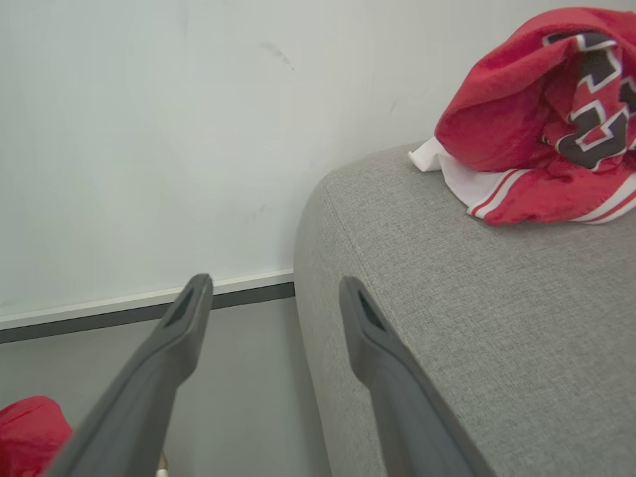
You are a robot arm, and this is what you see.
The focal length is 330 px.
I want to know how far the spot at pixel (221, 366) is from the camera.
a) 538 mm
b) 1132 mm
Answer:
a)
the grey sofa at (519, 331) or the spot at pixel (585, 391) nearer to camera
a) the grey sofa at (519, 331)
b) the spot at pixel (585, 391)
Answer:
b)
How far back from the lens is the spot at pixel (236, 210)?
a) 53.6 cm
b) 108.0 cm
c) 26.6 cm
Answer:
a)
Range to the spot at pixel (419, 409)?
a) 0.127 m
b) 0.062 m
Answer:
b)
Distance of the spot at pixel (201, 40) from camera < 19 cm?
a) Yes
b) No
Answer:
b)
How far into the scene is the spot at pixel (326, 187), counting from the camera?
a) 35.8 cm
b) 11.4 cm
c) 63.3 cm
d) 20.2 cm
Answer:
a)
